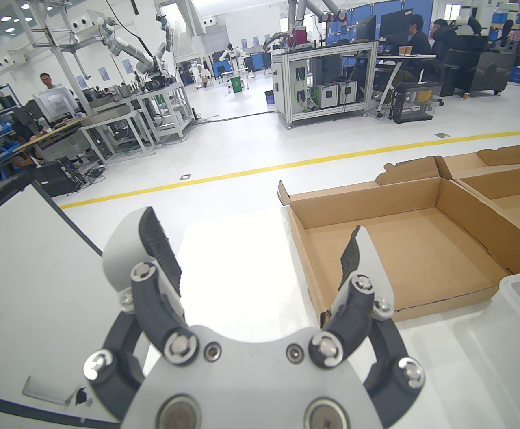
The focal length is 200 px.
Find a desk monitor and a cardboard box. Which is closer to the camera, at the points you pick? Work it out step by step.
Desk monitor: at (57, 102), depth ~ 278.8 cm
Cardboard box: at (447, 249), depth ~ 31.2 cm
Comparison: 31.2 < 278.8
Closer: cardboard box
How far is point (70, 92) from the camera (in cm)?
307.9
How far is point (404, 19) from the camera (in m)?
1.95
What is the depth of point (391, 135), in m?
2.21
